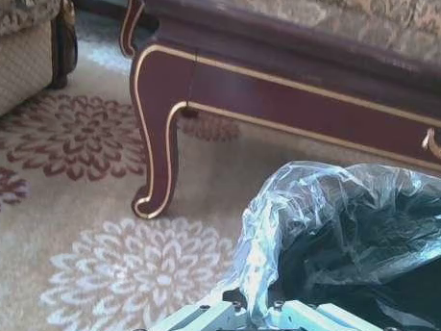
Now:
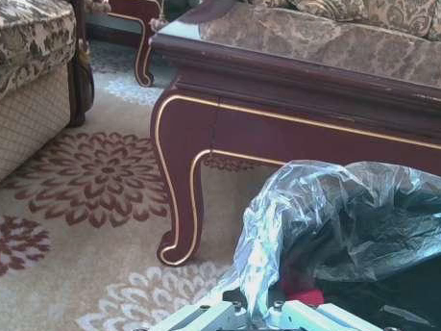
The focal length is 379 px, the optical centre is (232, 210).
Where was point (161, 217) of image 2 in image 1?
[138, 176]
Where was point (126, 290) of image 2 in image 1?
[100, 235]
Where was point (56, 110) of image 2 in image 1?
[38, 67]
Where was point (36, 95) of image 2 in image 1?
[18, 49]
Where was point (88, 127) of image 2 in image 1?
[70, 90]
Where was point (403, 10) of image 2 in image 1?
[385, 1]
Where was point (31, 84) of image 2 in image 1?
[13, 35]
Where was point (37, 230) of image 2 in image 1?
[15, 178]
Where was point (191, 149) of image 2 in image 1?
[168, 102]
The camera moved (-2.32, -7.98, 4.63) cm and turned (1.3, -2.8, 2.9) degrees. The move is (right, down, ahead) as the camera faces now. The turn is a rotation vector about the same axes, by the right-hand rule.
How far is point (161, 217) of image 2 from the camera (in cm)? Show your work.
Same point in image 1: (138, 176)
Lens distortion: small
Without the rotation = (138, 176) rotated by (-1.3, 2.8, -2.9) degrees = (156, 189)
Disparity in y = 189 - 217 = -28 px
Pixels from centre = 189 - 210 = -21 px
Depth = (focal length × move down - pixels from centre × move ahead) / disparity = (379 × (-7.98) - (-21) × 4.63) / (-28) = (-3024.42 - (-97.23)) / (-28) = -2927.19 / (-28) = 104.5 cm
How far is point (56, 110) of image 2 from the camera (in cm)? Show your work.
Same point in image 1: (38, 67)
Lens distortion: small
Without the rotation = (38, 67) rotated by (-1.3, 2.8, -2.9) degrees = (56, 89)
Disparity in y = 89 - 110 = -21 px
Pixels from centre = 89 - 210 = -121 px
Depth = (focal length × move down - pixels from centre × move ahead) / disparity = (379 × (-7.98) - (-121) × 4.63) / (-21) = (-3024.42 - (-560.23)) / (-21) = -2464.19 / (-21) = 117.3 cm
